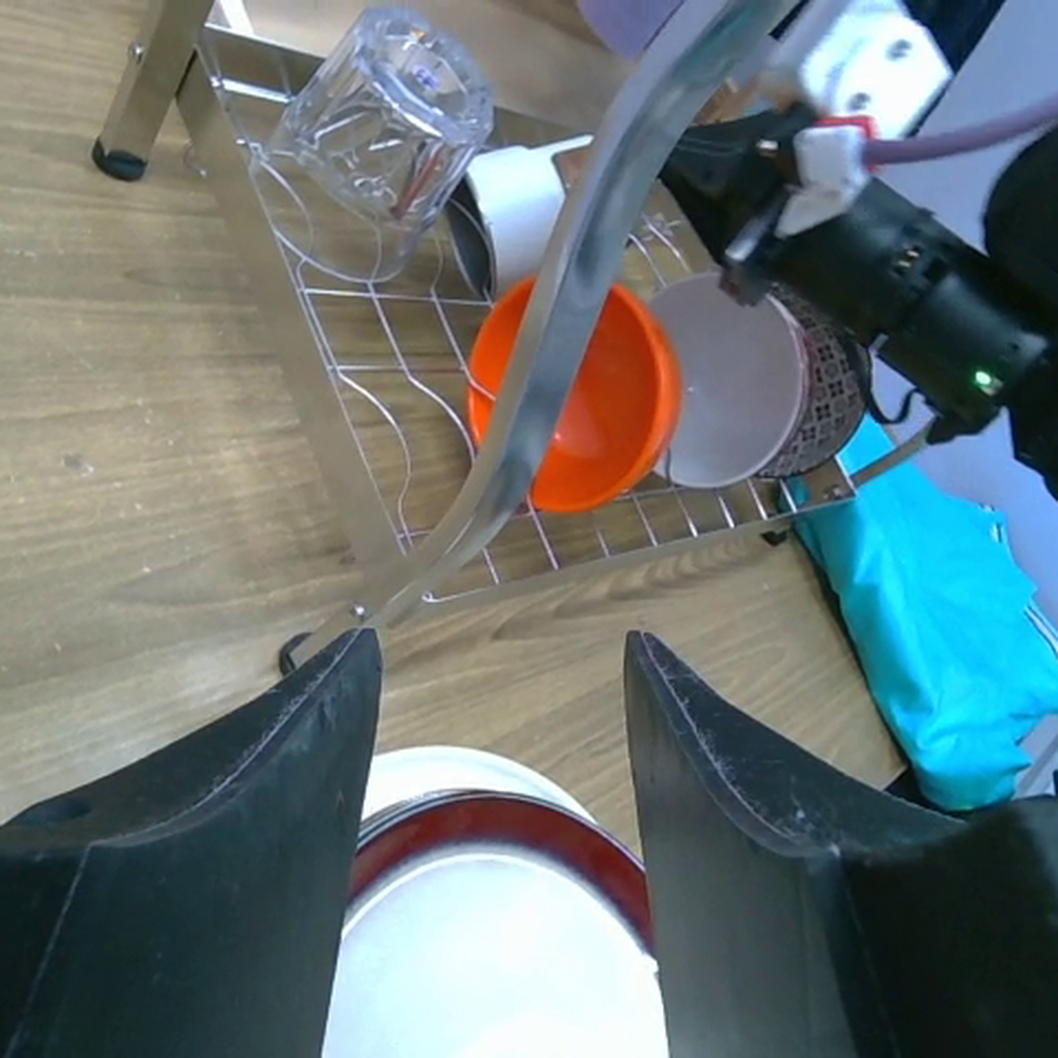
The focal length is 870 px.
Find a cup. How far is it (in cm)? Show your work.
Location: (362, 164)
Endpoints: (301, 95), (448, 196)
Size in pixels = √((448 − 301)² + (196 − 95)²) = 178 px
True size ≈ 6.9 cm
Depth = focal length × true size / size in pixels = 870 × 6.9 / 178 = 33.7 cm
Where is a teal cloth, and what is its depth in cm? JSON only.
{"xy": [964, 662], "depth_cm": 65.7}
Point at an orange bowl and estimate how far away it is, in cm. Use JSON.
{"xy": [616, 424], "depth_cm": 39.0}
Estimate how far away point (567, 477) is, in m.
0.397
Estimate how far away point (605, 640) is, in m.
0.478
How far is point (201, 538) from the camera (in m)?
0.357
